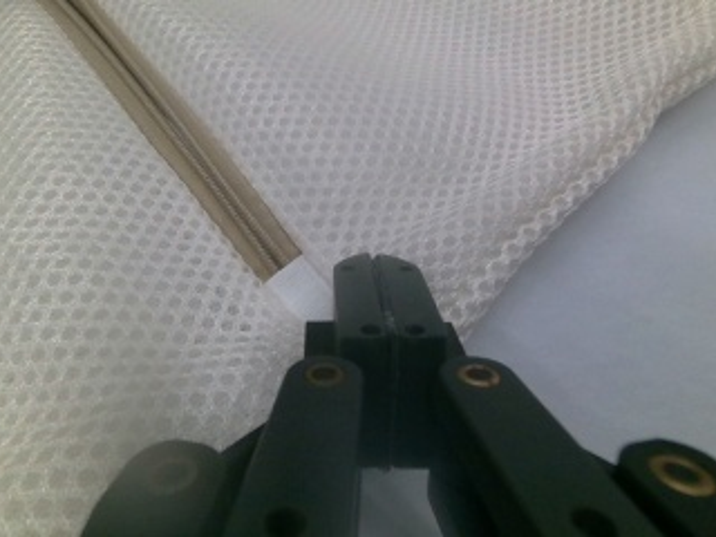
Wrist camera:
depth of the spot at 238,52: 15 cm
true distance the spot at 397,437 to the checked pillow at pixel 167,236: not in the image
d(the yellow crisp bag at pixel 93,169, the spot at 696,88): no yellow crisp bag visible
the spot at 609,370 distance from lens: 11 cm
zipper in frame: yes
